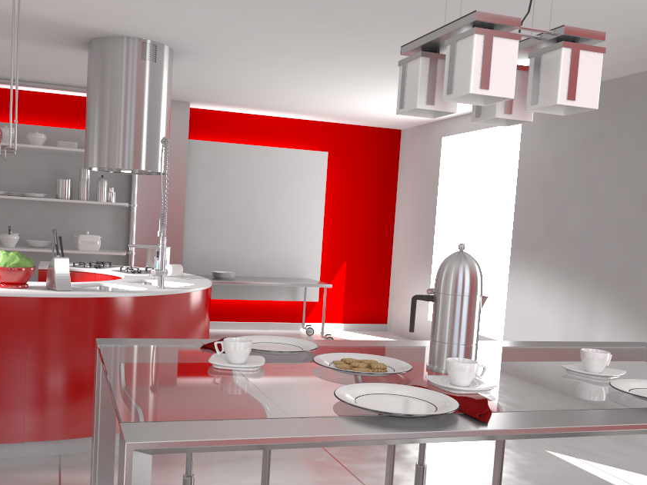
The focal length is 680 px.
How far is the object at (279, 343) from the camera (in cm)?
167.6
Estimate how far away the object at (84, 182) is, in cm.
699.3
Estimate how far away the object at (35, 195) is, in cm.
684.4
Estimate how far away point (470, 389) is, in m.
1.359
